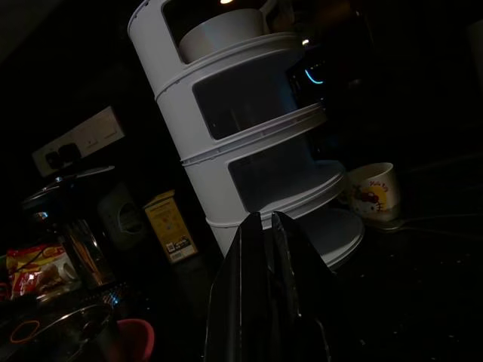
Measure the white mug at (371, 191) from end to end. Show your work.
Physical size ≈ 9.8 cm
Edge pixels: (366, 165), (378, 221)
Size in the image = √((378 - 366)² + (221 - 165)²) = 57 px
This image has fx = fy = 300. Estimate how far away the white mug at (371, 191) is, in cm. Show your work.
Distance = focal length × physical size / size in the image = 300 × 9.8 / 57 = 51.6 cm
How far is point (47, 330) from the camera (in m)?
0.43
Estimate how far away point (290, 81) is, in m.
0.56
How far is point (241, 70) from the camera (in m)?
0.41
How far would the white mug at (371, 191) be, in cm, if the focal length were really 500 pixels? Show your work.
Distance = focal length × physical size / size in the image = 500 × 9.8 / 57 = 86.0 cm
